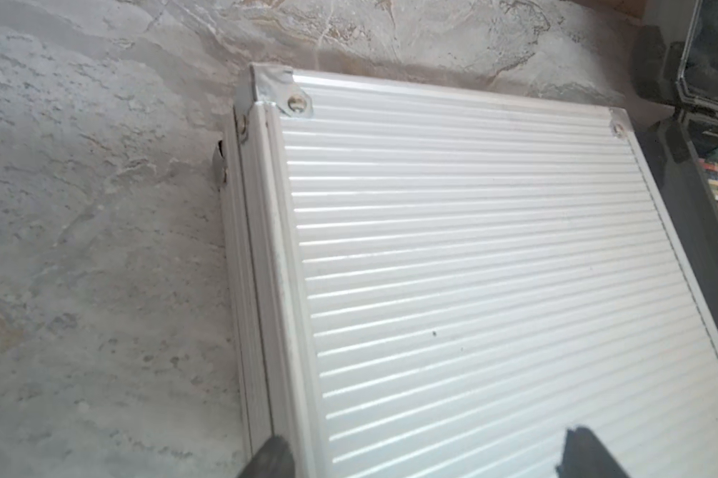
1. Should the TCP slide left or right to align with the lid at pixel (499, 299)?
Right
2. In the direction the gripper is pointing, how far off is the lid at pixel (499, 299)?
7.2 centimetres
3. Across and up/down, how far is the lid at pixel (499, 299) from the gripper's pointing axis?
Right: 2.4 centimetres, then down: 2.4 centimetres
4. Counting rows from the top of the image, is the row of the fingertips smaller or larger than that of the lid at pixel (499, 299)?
Larger
